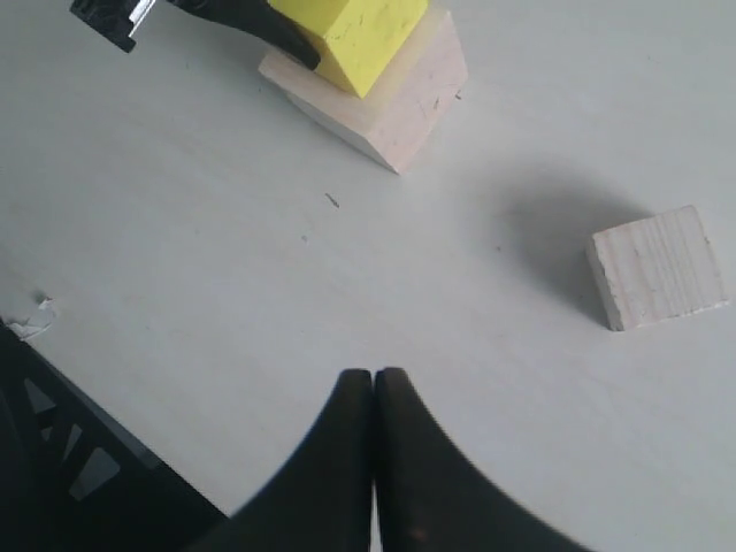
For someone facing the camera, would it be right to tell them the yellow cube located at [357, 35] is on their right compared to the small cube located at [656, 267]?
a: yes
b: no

a

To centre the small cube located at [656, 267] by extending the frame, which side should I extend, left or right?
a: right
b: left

a

